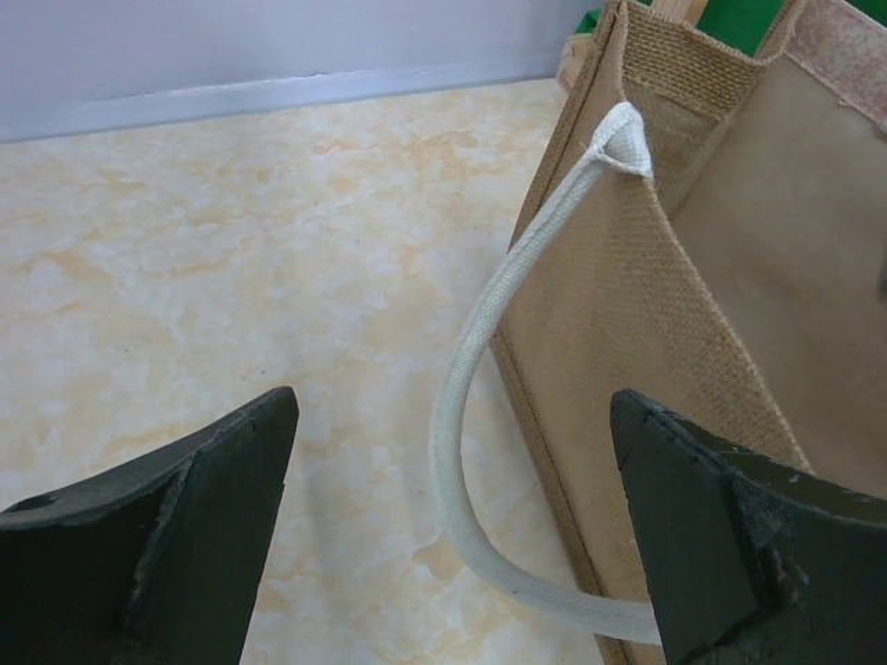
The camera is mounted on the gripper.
Which is closer to the hand's fingertips, the pale strap handle or the bag @ x=725, y=248?
Answer: the pale strap handle
